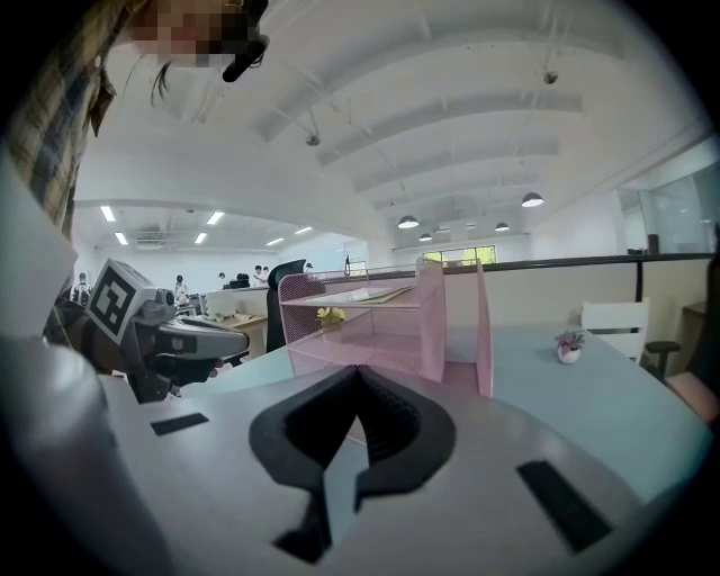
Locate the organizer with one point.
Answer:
(383, 327)

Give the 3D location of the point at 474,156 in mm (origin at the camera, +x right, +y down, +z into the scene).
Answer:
(2520, -2812, 2825)

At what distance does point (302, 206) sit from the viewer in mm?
3143

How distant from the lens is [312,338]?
1.029 ft

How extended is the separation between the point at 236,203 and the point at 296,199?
119.0 cm

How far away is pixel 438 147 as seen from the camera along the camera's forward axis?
111.65 inches

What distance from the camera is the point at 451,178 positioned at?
12.010ft

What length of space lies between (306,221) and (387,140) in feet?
7.646

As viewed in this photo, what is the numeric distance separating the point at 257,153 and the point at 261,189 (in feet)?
2.095

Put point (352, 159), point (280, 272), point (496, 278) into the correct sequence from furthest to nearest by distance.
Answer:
1. point (352, 159)
2. point (280, 272)
3. point (496, 278)

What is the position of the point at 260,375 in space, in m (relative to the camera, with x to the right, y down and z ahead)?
(-0.305, 0.280, 0.438)

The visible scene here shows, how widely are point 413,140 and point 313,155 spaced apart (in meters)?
2.064

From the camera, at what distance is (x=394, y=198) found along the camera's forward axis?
15.142 ft

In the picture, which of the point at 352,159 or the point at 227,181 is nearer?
the point at 227,181

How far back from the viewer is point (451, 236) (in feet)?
18.022

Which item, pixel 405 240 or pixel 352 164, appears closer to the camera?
pixel 352 164

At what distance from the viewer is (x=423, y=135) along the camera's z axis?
2575mm

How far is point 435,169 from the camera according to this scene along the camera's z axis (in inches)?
132.25
